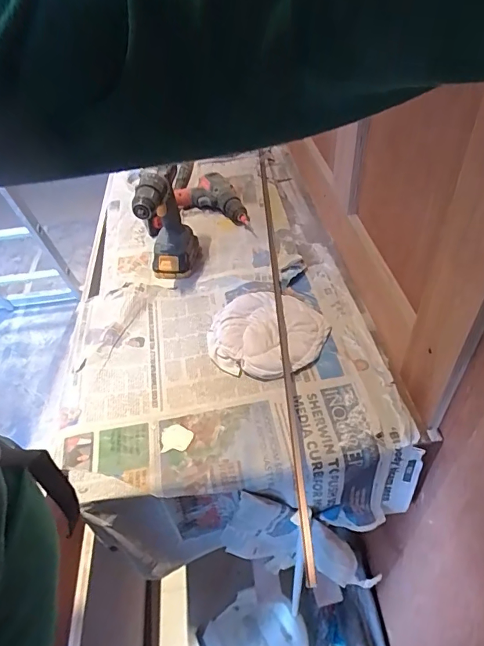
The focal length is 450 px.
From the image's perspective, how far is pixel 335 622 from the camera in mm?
1042

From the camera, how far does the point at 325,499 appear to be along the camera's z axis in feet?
2.176

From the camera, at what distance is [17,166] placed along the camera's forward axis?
0.825ft

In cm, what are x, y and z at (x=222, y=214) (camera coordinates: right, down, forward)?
(-4.4, -24.9, 101.9)

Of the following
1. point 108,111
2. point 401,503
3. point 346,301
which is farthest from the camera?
point 346,301

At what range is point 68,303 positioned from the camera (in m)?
1.914

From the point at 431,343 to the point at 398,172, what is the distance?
262 mm

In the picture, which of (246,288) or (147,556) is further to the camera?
(246,288)

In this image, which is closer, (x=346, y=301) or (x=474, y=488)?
(x=474, y=488)

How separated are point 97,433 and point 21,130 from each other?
20.02 inches

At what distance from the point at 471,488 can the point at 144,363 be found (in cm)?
50.7

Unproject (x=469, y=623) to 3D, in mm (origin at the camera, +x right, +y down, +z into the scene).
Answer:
(314, 415, 616)

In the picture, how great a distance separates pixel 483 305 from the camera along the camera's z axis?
0.480 m

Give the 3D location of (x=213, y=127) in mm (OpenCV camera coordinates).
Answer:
(-15, -103, 236)

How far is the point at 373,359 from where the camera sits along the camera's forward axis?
2.340 feet

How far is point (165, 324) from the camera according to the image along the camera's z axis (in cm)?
80.8

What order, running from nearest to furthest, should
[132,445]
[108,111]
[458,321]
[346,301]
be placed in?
1. [108,111]
2. [458,321]
3. [132,445]
4. [346,301]

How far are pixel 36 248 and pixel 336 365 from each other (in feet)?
6.327

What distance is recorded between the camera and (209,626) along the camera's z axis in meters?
1.117

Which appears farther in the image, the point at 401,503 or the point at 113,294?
the point at 113,294

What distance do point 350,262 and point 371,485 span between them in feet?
1.321

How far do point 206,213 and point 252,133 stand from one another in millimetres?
812

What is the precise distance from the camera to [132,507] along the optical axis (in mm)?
622
